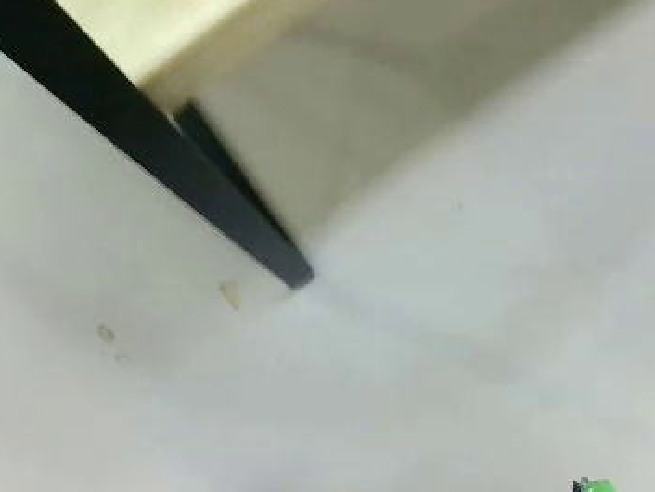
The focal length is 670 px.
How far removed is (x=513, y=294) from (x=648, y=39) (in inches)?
5.17

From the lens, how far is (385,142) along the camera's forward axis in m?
0.276

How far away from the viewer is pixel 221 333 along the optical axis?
269 mm

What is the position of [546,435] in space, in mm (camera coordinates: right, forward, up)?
(82, 237, -70)

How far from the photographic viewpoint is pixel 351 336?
25.9 centimetres

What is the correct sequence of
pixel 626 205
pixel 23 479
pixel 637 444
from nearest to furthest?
pixel 637 444 < pixel 626 205 < pixel 23 479

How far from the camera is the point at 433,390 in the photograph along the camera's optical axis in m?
0.248

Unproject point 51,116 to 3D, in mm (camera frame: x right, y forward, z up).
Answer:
(-137, 313, 67)

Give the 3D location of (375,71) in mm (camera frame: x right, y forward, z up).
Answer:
(21, 285, 76)

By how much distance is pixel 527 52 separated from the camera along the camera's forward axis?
274 millimetres

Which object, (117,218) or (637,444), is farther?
(117,218)

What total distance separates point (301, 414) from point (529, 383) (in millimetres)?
89

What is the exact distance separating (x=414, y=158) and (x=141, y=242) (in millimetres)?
121

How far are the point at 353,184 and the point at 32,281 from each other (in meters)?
0.154

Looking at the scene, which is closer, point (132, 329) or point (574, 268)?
point (574, 268)

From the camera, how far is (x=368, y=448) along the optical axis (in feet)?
0.813

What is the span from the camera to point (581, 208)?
25.4 centimetres

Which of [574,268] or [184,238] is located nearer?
[574,268]

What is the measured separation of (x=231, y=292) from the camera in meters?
0.273

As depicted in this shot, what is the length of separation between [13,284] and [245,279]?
4.59 inches

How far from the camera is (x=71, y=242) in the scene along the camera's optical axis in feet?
0.963

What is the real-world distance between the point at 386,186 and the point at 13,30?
199mm

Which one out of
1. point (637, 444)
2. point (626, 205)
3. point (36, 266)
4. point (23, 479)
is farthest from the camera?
point (36, 266)
